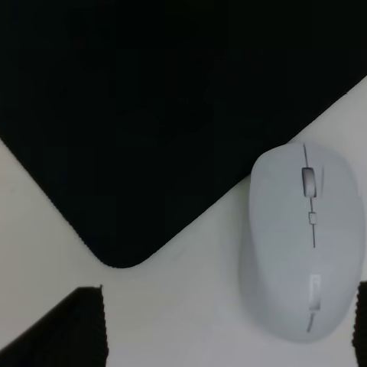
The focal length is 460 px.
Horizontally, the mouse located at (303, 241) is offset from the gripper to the right.
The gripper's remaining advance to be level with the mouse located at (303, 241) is 9.7 cm.
